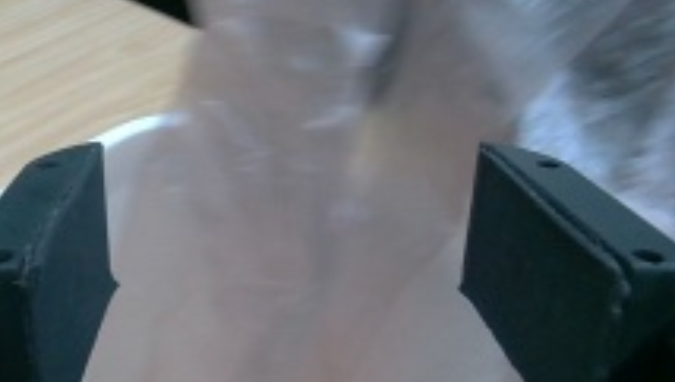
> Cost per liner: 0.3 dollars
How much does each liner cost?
Each liner costs 0.3 dollars.
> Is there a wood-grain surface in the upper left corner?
Yes, there is.
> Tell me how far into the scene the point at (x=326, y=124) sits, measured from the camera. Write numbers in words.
Seven inches.
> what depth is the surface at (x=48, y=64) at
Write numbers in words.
Nineteen inches.
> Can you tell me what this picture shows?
A blurry close-up shows translucent, plastic-like material between two dark gripper jaws, with a light wood-grain surface at the upper left.
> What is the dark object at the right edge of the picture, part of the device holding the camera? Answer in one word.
Gripper
